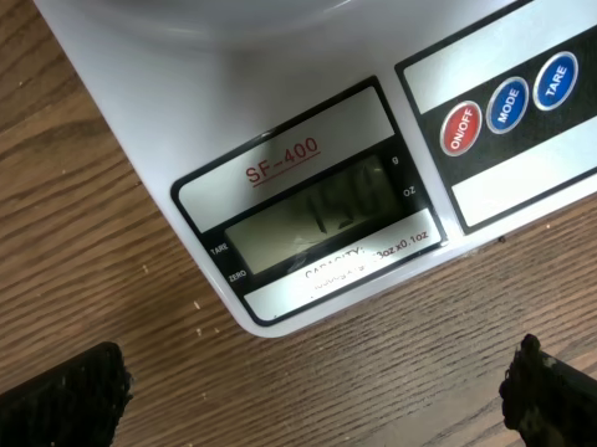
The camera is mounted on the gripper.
### How far does the camera sit from the point at 560,271 (cm)?
about 13.8cm

### How far from the camera would you say the scale at 174,87 is (cm)?
about 11.3cm

### Is it the case that the point at 396,113 is closer to the camera than the point at 555,369?
no

